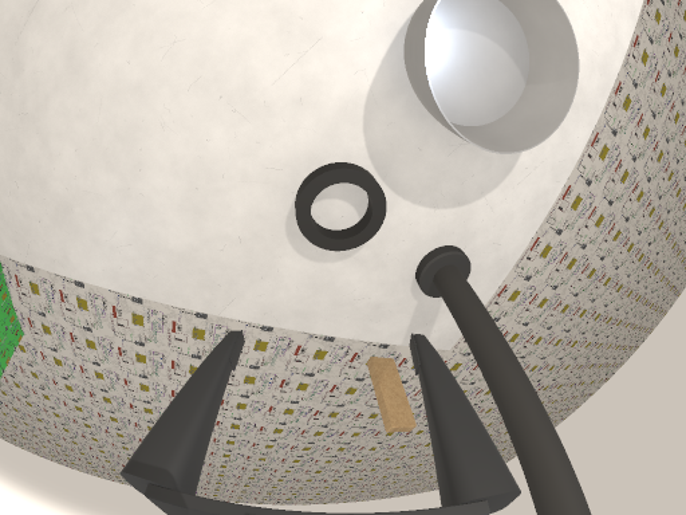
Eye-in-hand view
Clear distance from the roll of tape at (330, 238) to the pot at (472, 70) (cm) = 10.0
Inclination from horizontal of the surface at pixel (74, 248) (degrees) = 0
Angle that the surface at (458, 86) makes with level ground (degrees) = 0
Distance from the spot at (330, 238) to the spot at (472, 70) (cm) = 27.7
